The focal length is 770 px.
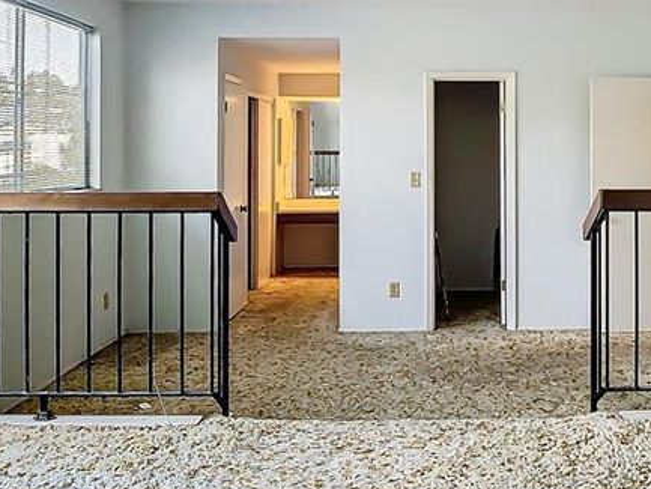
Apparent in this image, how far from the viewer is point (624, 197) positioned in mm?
2861

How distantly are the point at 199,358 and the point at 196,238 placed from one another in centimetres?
94

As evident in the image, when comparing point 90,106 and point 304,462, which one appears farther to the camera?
point 90,106

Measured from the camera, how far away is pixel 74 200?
10.3 feet

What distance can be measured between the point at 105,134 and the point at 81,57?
539 mm

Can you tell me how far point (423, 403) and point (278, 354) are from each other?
1368 millimetres

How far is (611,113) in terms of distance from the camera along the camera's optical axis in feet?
17.3

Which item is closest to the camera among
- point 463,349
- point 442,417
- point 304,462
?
point 304,462

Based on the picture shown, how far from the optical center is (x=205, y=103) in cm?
563

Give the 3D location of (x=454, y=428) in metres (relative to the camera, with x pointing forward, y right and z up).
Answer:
(2.84, 0.48, -0.66)

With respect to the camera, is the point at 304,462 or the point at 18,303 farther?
the point at 18,303

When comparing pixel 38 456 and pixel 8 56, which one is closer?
pixel 38 456

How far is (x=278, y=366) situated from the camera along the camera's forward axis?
190 inches

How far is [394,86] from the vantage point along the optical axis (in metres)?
5.47

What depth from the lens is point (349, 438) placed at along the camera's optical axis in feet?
9.19

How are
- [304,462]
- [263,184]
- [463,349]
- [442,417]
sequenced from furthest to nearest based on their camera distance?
[263,184] → [463,349] → [442,417] → [304,462]

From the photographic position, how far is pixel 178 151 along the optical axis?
5.69 metres

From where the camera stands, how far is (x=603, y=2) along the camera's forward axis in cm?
509

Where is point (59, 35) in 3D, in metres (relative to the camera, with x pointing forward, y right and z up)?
(4.82, -1.62, 1.30)

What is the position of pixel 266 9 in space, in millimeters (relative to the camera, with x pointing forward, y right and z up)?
(5537, -423, 1722)

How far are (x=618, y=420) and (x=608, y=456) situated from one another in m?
0.29

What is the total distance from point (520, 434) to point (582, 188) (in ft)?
10.4

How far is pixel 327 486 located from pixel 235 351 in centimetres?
280
